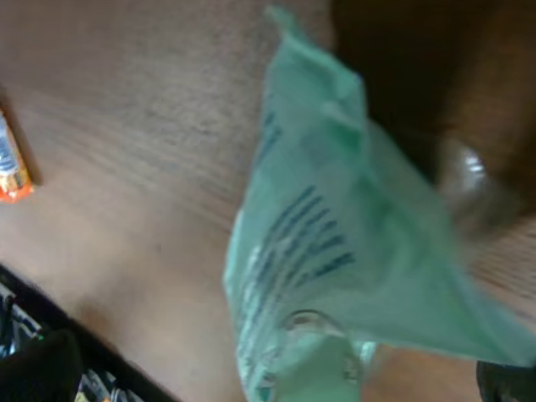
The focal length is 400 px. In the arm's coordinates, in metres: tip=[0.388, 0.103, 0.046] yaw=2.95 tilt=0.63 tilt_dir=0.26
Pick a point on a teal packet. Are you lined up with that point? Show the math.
Teal packet: at (347, 281)
Where the gripper would land if lowered straight down: (274, 353)
Offset right in the image ~ 0.011 m
Offset up in the image ~ 0.026 m
Image right, in the arm's axes = (cos(yaw), sin(yaw)) = (cos(2.95), sin(2.95)) = (-0.982, 0.190)
Image up, in the arm's axes = (-sin(yaw), cos(yaw)) = (-0.190, -0.982)
Move = offset right * image right + offset up * image up = 0.011 * (-0.982, 0.190) + 0.026 * (-0.190, -0.982) = (-0.016, -0.023) m
Goal = tip + move = (0.388, 0.103) + (-0.016, -0.023) = (0.372, 0.080) m
Length of the move = sqrt((-0.016)**2 + (-0.023)**2) = 0.028 m
Lined up (within 0.02 m)? 0.028 >= 0.02, so no
